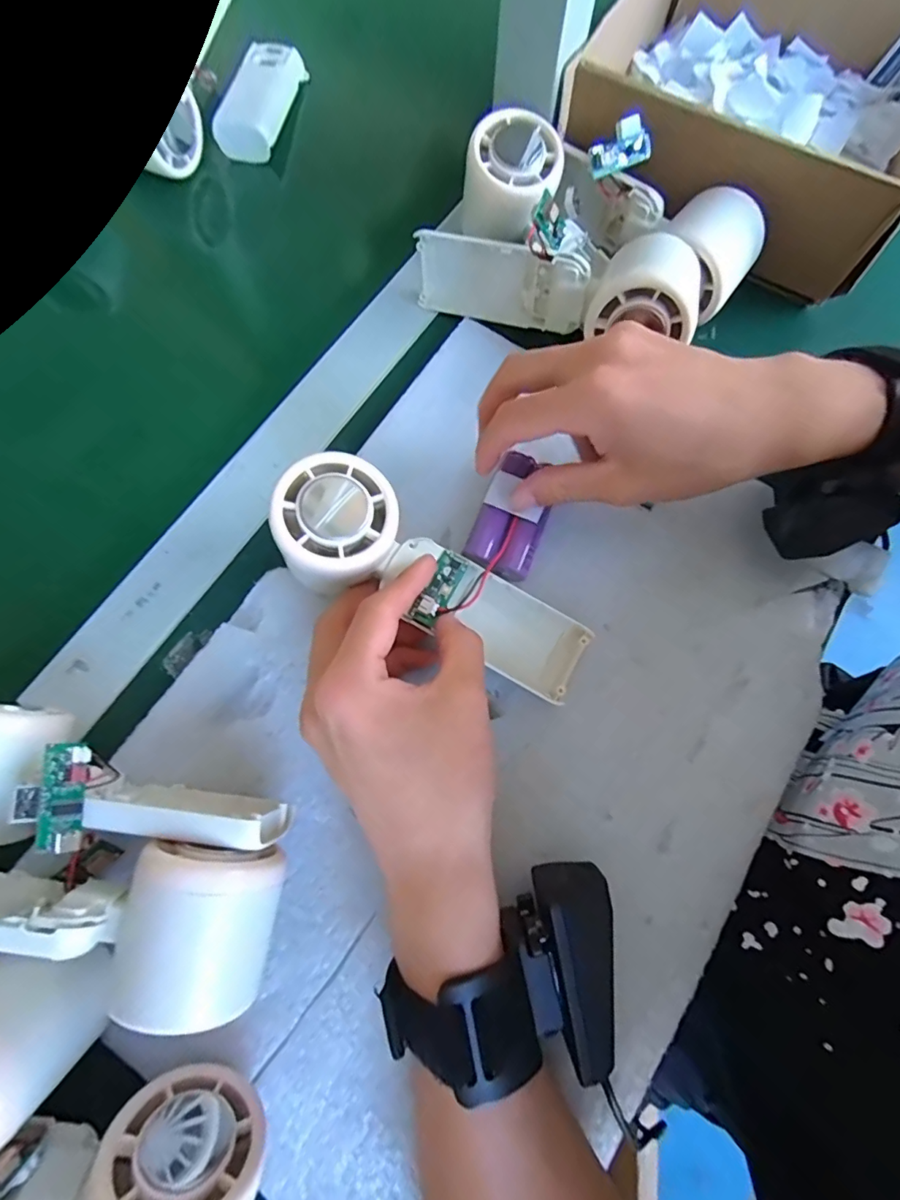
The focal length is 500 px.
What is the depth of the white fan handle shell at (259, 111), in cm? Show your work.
Edge pixels: (286, 44), (230, 160)
True span ≈ 9.3 cm
Apparent span = √((286 - 230)² + (160 - 44)²) = 129 px
Distance from the camera = focal length × true span / apparent span = 500 × 9.3 / 129 = 36.0 cm
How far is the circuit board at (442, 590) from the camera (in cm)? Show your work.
Edge pixels: (463, 558), (423, 629)
True span ≈ 4.0 cm
Apparent span = √((463 - 423)² + (629 - 558)²) = 81 px
Distance from the camera = focal length × true span / apparent span = 500 × 4.0 / 81 = 24.7 cm
